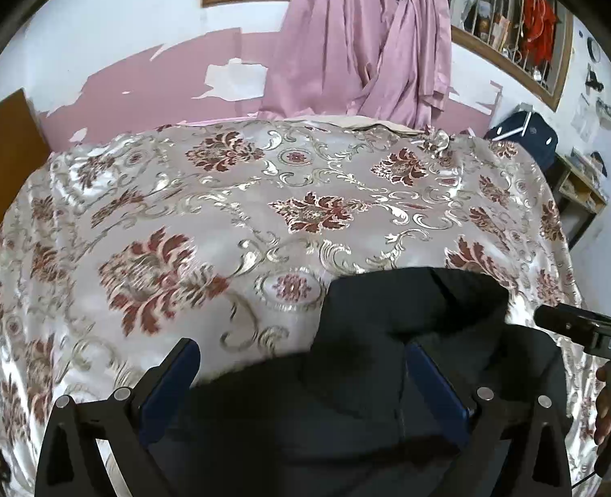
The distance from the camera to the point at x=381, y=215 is 384 millimetres.
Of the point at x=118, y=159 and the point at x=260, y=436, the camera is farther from the point at x=118, y=159.
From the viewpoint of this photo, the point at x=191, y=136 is 591 millimetres away.
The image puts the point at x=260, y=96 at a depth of 787 millimetres.
